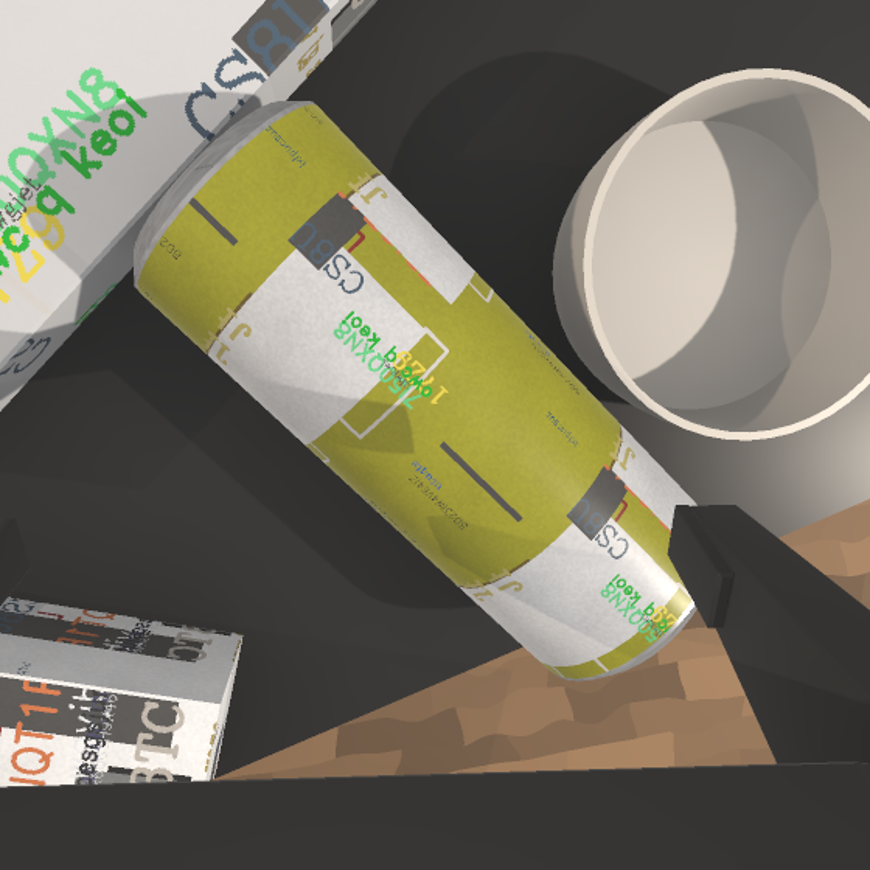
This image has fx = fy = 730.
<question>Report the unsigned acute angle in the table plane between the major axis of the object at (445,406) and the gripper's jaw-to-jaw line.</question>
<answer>Around 46°.</answer>
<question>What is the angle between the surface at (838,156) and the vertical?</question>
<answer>Around 4°.</answer>
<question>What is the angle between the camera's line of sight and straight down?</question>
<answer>Around 11°.</answer>
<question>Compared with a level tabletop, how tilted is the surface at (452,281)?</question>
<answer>Around 48°.</answer>
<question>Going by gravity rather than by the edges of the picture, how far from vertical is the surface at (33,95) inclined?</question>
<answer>Around 90°.</answer>
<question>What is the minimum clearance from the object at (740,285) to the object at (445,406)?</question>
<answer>Around 6 mm.</answer>
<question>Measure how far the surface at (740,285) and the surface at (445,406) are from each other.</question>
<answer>Around 97 mm.</answer>
